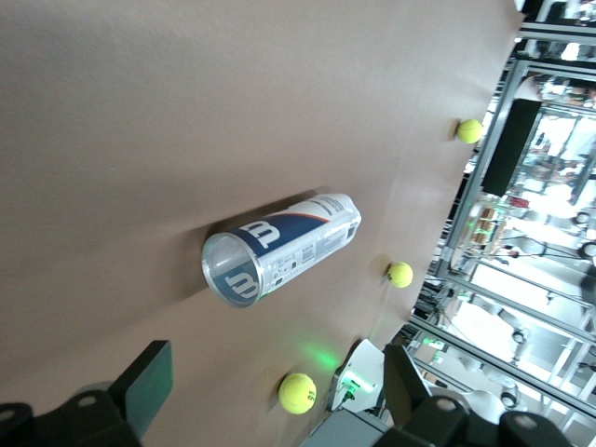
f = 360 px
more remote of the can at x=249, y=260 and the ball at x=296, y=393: ball
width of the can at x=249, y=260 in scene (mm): 70
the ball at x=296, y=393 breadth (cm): 6.6
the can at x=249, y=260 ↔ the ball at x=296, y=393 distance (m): 0.392
